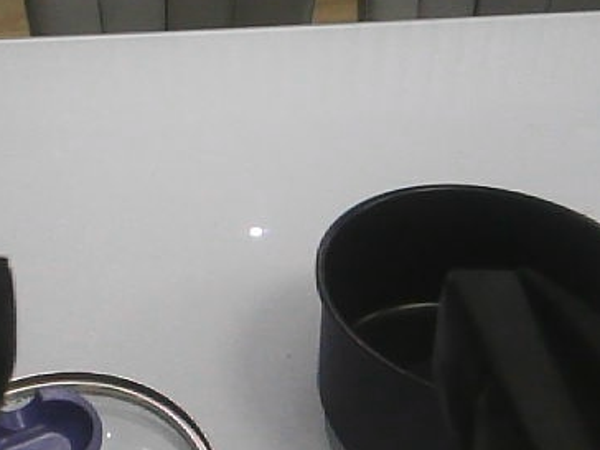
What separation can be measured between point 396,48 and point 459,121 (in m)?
0.167

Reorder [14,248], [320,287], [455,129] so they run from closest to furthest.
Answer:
[320,287] → [14,248] → [455,129]

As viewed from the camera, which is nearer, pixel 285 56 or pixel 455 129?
pixel 455 129

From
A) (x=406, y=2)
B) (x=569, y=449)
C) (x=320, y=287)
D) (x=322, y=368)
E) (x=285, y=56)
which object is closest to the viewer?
(x=569, y=449)

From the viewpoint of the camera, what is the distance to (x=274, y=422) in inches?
17.57

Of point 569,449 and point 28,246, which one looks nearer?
point 569,449

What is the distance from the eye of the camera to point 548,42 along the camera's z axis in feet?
2.940

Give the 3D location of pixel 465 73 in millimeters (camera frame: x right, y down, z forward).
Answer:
(167, -154, 824)

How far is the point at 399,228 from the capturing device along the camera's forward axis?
0.482 m

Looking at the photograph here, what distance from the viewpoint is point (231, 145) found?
2.248ft

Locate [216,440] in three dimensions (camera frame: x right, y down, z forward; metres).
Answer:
(-0.044, 0.111, 0.434)

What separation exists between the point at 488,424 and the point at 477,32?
0.875 m

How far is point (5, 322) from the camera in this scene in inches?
3.92

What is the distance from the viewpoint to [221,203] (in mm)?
612

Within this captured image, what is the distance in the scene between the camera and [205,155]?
67.1 centimetres

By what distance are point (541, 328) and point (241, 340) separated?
0.403 m

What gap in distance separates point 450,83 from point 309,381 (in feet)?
1.410

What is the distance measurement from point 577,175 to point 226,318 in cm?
32.7

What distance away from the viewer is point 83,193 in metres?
0.616

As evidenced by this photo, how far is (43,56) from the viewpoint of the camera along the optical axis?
0.819 m

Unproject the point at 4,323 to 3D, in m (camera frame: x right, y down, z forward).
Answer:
(-0.036, 0.012, 0.099)

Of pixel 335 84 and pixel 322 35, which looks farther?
pixel 322 35

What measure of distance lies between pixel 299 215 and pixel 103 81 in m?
0.293
